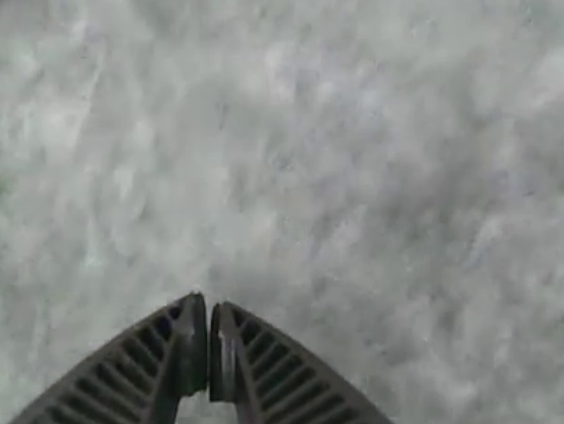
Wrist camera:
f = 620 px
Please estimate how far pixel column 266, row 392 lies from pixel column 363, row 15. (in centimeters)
Roughly 10.2 cm.
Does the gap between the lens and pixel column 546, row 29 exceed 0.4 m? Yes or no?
No.
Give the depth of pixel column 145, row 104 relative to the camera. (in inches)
Roughly 5.6 in.
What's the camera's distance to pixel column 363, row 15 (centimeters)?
Roughly 16.3 cm.
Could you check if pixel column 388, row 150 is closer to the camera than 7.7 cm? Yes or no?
No.
